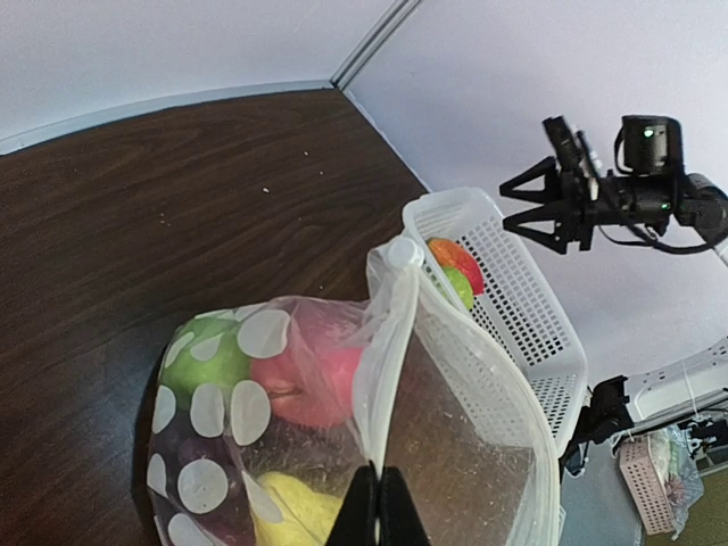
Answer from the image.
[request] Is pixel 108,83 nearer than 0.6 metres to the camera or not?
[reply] Yes
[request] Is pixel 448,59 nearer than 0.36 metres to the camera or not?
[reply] No
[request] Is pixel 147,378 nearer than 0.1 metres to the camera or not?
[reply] No
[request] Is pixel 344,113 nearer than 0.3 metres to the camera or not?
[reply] No
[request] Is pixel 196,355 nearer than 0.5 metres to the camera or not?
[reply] Yes
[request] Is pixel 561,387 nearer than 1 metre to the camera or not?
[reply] Yes
